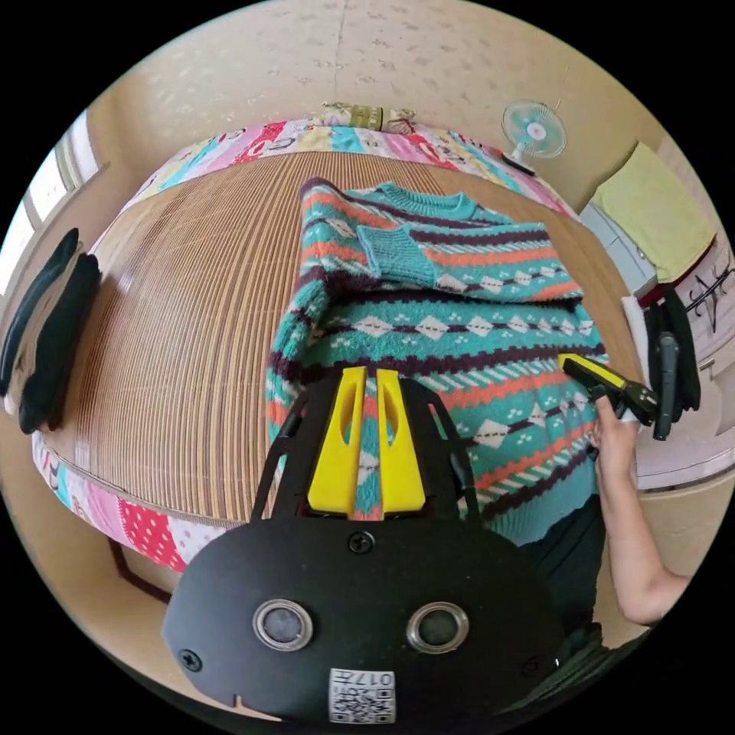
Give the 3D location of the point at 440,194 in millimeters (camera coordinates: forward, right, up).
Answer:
(423, 181, 461)

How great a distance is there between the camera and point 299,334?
231mm

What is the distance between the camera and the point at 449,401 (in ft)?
0.87

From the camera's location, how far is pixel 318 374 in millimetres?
246

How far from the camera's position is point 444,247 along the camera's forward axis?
333mm

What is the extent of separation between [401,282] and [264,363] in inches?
8.46

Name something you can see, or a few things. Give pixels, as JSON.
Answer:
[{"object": "pillow", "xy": [367, 116]}, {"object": "patchwork sheet", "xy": [145, 528]}, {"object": "bamboo mat", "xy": [191, 321]}, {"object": "small fan", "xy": [534, 130]}, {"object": "sweater", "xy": [452, 337]}]

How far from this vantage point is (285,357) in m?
0.22

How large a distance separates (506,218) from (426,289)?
0.41m

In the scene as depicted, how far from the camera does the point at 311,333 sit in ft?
0.86

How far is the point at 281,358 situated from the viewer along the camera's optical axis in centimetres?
22.3

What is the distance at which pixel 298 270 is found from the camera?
0.956ft

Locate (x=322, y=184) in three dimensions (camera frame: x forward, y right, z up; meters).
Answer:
(0.269, -0.077, 0.313)
